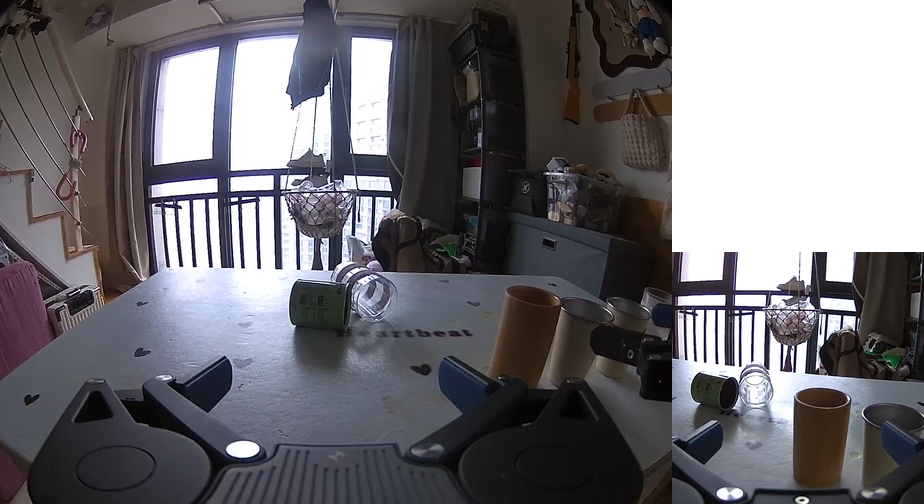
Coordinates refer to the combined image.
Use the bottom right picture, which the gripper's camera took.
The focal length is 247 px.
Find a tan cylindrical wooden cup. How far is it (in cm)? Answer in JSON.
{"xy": [820, 442], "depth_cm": 28.1}
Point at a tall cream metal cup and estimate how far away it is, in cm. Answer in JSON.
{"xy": [873, 448], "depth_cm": 27.6}
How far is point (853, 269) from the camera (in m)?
1.957
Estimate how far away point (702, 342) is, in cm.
250.5
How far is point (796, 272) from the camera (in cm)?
221.9
